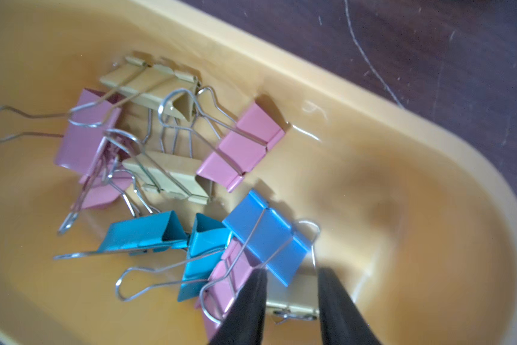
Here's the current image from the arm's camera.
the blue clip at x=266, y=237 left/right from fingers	left by 1.1 centimetres
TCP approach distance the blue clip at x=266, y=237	3.2 centimetres
